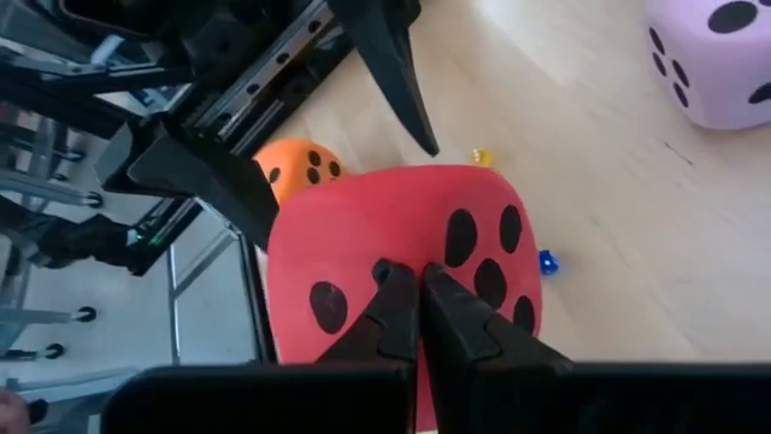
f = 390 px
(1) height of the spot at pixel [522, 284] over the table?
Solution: The spot at pixel [522, 284] is 137 millimetres above the table.
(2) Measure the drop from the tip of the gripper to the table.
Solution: The tool tip's height over the table is 192 millimetres.
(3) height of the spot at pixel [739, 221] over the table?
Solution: Relative to the table, the height of the spot at pixel [739, 221] is 0 millimetres.
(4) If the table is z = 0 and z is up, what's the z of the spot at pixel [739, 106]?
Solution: The spot at pixel [739, 106] is 35 millimetres above the table.
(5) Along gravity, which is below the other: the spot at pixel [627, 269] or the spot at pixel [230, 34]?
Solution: Of the spot at pixel [627, 269] and the spot at pixel [230, 34], the spot at pixel [627, 269] is lower.
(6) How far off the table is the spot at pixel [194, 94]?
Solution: The spot at pixel [194, 94] is 224 millimetres above the table.
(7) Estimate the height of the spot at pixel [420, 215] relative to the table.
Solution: Measured up from the table, the spot at pixel [420, 215] is at 196 millimetres.
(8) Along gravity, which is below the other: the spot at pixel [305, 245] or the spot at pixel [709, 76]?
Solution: Of the spot at pixel [305, 245] and the spot at pixel [709, 76], the spot at pixel [709, 76] is lower.
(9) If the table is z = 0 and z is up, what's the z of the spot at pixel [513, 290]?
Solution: Relative to the table, the height of the spot at pixel [513, 290] is 143 millimetres.
